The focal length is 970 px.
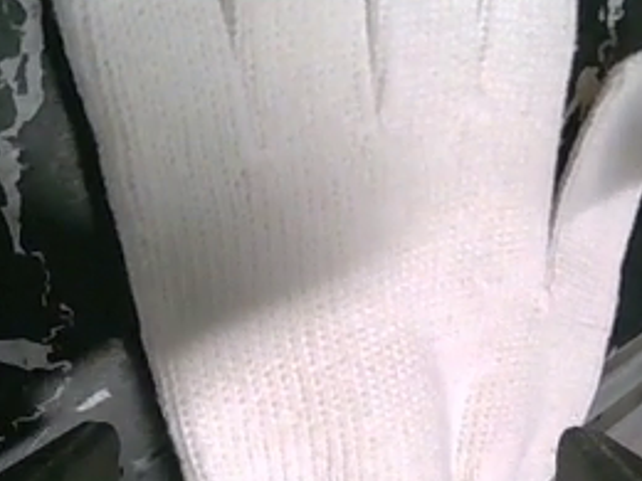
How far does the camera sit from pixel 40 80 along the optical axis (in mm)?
144

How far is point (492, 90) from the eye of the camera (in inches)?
7.75

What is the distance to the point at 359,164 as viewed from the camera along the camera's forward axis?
0.178 metres

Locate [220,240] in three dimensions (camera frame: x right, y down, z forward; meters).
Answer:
(-0.017, 0.000, 0.162)

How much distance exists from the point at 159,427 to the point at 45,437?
0.071ft

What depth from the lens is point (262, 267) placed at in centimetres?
16.9

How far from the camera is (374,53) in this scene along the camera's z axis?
175mm

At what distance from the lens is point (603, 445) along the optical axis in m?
0.130

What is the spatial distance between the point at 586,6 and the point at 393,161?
71 mm

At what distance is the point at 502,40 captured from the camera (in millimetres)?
195

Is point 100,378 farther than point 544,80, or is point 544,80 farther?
point 544,80

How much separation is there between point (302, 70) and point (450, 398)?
0.273ft

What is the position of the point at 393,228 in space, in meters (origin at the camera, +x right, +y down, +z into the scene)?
(0.014, -0.002, 0.186)

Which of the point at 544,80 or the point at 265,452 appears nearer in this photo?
the point at 265,452

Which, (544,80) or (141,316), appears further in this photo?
(544,80)

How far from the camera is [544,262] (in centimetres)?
22.2

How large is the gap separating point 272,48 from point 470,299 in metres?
0.075

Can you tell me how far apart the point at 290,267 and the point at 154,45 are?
0.047m

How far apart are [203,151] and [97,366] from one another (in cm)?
4.0

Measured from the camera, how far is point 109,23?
0.141 m

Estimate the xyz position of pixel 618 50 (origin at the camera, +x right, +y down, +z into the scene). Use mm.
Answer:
(71, -45, 233)
